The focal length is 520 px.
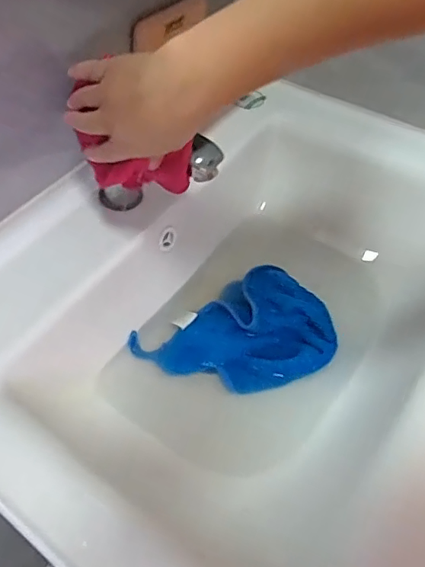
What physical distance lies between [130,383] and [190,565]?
8.40 inches

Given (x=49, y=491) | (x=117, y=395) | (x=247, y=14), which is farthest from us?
(x=117, y=395)

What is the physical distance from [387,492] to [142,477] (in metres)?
0.21

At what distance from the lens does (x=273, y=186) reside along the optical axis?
25.74 inches

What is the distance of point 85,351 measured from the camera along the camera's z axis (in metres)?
0.53

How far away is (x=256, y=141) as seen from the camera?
660mm

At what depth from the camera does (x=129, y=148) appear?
386mm

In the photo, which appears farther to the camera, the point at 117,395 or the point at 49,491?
the point at 117,395

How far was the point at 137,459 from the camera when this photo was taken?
1.537ft

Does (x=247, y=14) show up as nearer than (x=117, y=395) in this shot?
Yes

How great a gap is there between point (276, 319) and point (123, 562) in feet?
1.00

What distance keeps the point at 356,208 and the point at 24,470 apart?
1.523ft

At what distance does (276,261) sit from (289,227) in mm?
45

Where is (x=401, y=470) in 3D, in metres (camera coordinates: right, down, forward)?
(0.164, 0.162, 0.466)

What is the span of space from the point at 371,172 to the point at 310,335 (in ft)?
0.73

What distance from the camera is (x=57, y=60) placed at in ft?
1.59

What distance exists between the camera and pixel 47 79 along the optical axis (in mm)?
486

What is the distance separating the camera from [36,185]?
0.53 meters

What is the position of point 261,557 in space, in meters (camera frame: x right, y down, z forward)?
(0.035, 0.203, 0.395)

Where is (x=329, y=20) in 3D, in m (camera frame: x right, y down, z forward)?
(0.062, -0.141, 0.274)

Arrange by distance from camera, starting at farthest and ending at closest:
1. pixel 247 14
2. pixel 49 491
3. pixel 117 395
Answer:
1. pixel 117 395
2. pixel 49 491
3. pixel 247 14

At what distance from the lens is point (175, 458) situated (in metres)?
0.50
